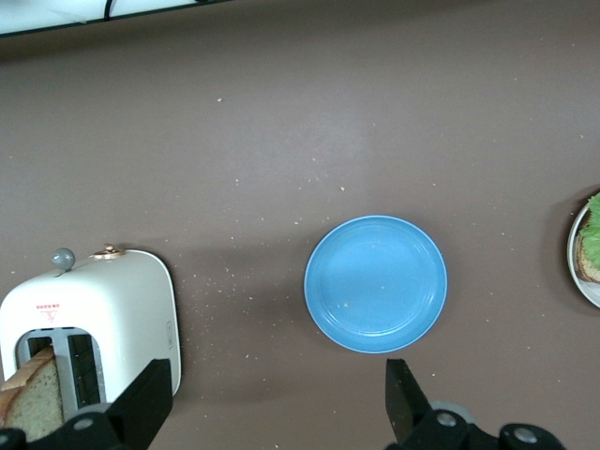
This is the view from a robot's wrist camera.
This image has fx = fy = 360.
Prompt: In which direction and by how much should the end effector translate sideways to align with the blue plate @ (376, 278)?
[A] 0.115 m to the right
[B] 0.115 m to the left
Response: [A]

Prompt: What horizontal-and-vertical displacement aligns the gripper with the slice @ (30, 394)?
[A] 0.250 m to the left, 0.111 m up
[B] 0.250 m to the right, 0.111 m down
[C] 0.250 m to the right, 0.111 m up
[D] 0.250 m to the left, 0.111 m down
Response: [D]

Prompt: Robot, how far forward along the tool axis is the slice @ (30, 394) from your fingertips?
[A] 0.170 m
[B] 0.815 m
[C] 0.372 m
[D] 1.785 m
Response: [A]

Prompt: If the end effector travels 0.6 m straight along where it's pointed, does it stop short of the blue plate?
[A] No
[B] Yes
Response: [A]

